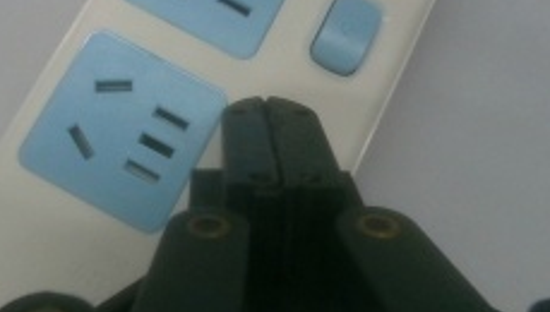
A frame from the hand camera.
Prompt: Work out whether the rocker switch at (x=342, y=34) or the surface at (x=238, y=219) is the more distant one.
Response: the rocker switch at (x=342, y=34)

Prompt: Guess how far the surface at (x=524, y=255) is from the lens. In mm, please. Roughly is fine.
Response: 150 millimeters

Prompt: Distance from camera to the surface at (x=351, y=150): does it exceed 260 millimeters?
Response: no

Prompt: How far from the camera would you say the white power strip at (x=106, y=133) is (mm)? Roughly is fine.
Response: 106 millimeters

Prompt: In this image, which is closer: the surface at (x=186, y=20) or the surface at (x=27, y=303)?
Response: the surface at (x=27, y=303)

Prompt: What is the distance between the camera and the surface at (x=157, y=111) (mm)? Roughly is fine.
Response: 108 millimeters

